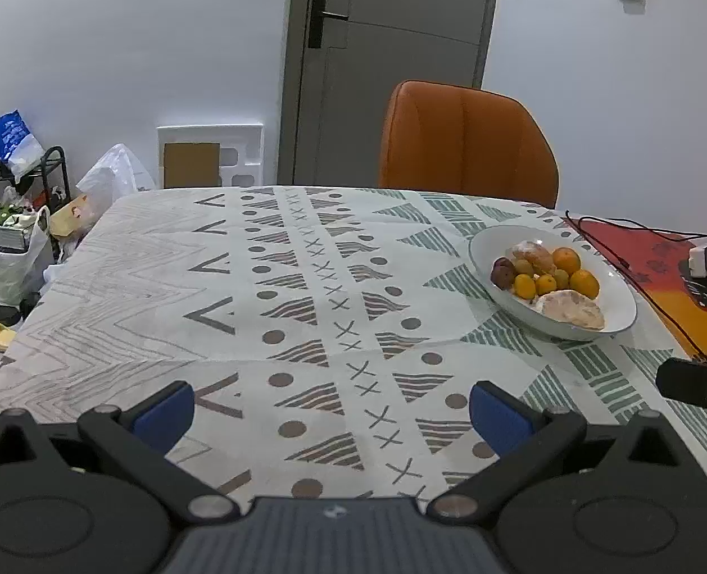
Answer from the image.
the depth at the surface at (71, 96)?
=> 1353 mm
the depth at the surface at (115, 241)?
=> 427 mm
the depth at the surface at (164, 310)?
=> 336 mm
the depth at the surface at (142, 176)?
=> 1493 mm
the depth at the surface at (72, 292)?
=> 337 mm
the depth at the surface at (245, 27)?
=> 1402 mm
